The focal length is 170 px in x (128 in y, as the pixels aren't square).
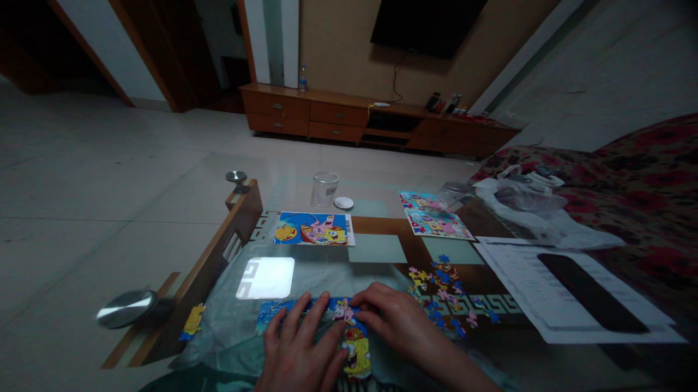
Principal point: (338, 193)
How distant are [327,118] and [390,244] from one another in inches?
54.56

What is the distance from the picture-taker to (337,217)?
40.3cm

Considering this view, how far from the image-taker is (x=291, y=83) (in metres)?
1.419

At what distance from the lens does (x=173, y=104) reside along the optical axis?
1.619 m

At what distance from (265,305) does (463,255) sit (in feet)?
1.327

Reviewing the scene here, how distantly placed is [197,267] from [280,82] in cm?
179.4

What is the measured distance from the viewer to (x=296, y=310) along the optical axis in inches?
8.56

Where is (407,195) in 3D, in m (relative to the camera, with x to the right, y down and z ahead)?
(0.212, 0.007, 0.520)

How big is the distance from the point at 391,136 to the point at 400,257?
5.121ft

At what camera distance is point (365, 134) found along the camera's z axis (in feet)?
4.936

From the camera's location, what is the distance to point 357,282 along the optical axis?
0.387m

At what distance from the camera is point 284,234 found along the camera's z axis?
0.347m

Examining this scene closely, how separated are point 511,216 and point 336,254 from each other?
0.524 meters

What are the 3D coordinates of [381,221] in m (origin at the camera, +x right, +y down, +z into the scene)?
(0.263, 0.222, 1.032)

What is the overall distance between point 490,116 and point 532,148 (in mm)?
1160

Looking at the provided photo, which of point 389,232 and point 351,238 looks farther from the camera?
point 389,232

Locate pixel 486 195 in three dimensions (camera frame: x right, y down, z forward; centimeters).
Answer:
(47.2, 0.9, 54.0)

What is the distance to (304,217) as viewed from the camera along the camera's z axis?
0.392 metres

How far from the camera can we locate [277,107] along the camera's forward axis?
50.15 inches
